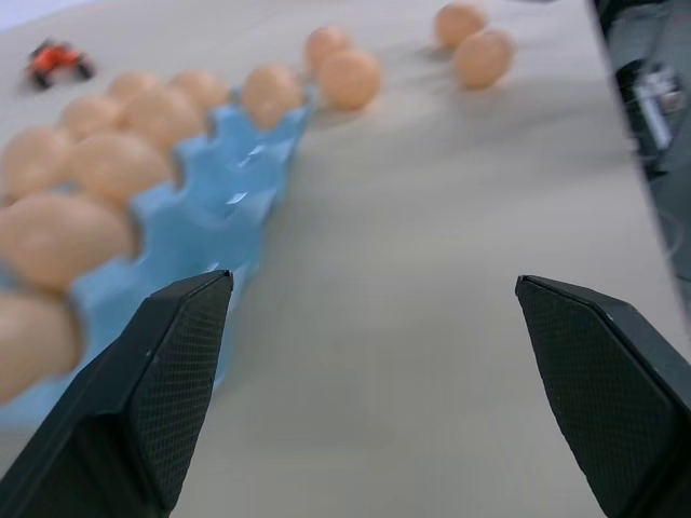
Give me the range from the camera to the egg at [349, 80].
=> approx. 29 centimetres
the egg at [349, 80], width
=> approx. 5 centimetres
